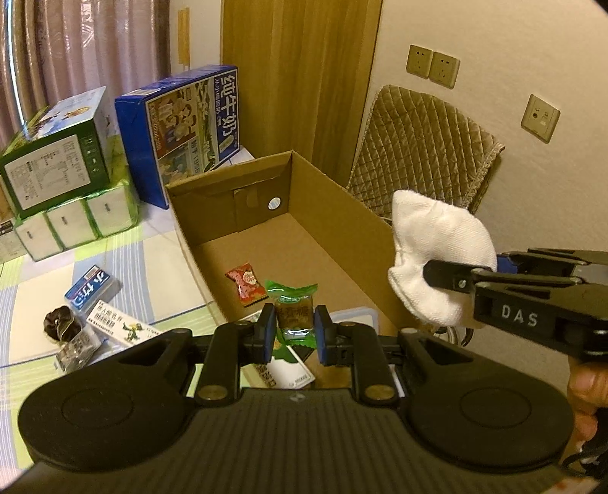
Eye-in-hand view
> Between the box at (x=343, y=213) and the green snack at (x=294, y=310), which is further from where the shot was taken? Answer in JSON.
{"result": "box"}
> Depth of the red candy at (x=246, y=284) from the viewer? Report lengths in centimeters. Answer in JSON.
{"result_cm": 40.0}
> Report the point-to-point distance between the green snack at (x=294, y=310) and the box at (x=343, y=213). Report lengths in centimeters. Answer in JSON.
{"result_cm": 27.4}
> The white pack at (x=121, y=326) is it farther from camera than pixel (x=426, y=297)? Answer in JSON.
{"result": true}
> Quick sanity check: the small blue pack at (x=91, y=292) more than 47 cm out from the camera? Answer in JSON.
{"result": false}
